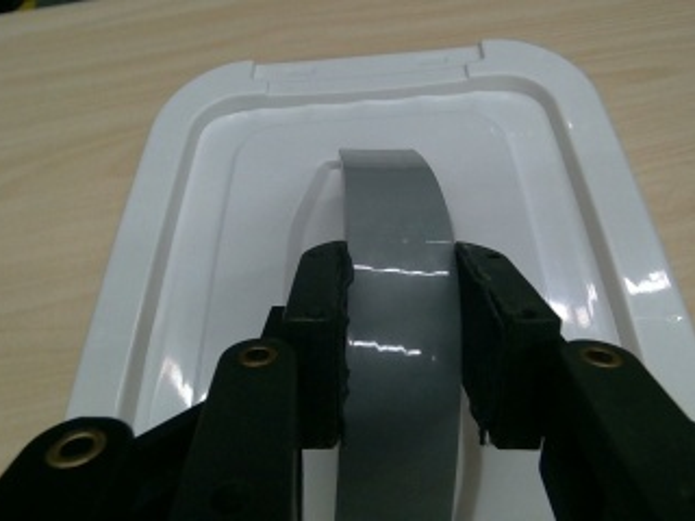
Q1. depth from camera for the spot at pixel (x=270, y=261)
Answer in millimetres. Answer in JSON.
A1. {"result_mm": 181}

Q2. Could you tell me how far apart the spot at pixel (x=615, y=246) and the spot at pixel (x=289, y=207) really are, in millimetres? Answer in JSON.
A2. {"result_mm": 128}

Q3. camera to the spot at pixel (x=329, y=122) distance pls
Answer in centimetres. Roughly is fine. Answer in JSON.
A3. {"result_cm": 21}

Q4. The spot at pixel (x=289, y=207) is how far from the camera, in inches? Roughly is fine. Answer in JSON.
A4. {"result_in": 7}

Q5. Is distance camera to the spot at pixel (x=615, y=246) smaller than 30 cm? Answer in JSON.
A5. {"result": true}

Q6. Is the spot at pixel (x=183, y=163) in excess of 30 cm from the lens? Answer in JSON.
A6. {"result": false}

